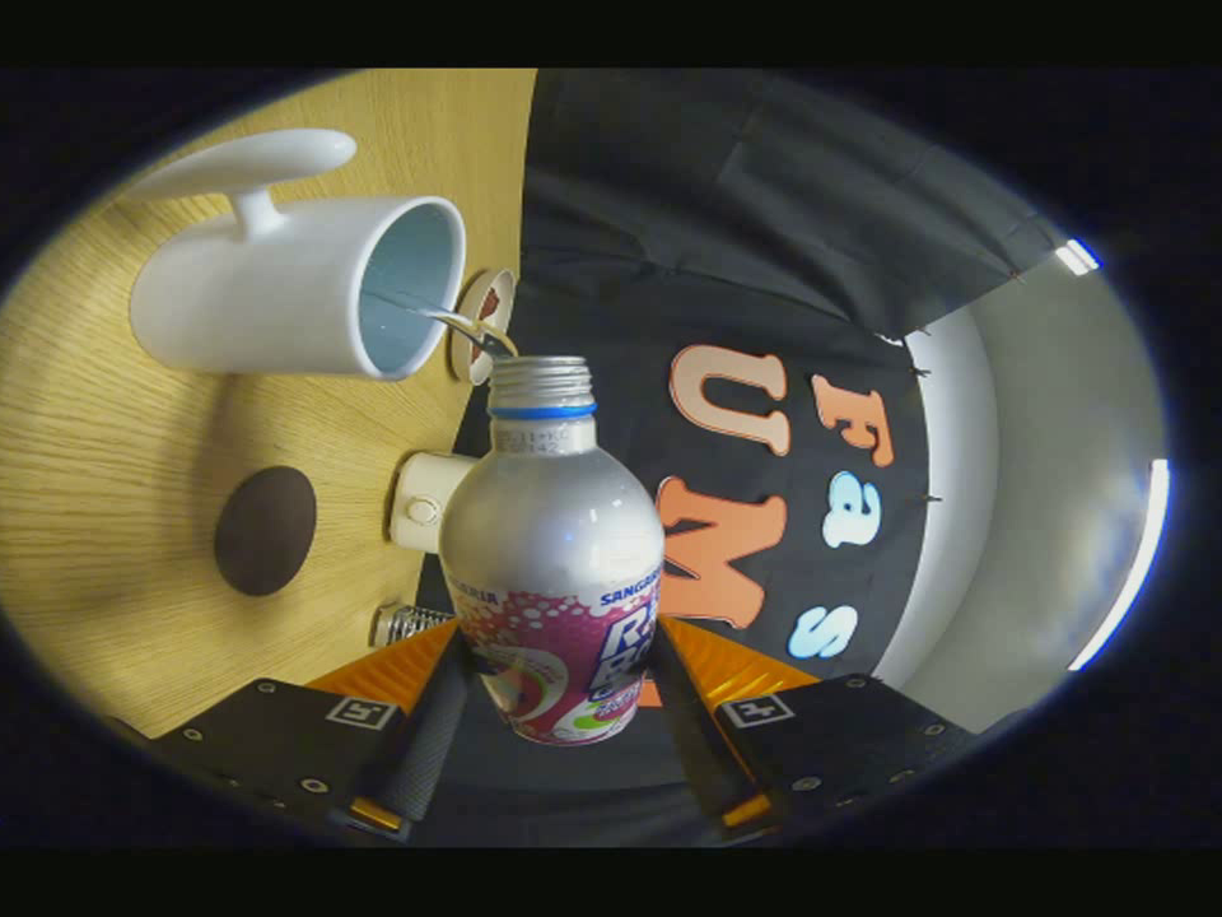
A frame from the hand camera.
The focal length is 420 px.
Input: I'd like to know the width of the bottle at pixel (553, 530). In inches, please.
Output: It's about 2.3 in across.
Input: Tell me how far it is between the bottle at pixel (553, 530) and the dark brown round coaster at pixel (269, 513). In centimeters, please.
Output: Around 21.8 cm, point to point.
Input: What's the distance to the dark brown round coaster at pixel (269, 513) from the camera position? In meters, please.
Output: The depth is 0.220 m.
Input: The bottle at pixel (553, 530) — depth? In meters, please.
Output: Maybe 0.096 m.
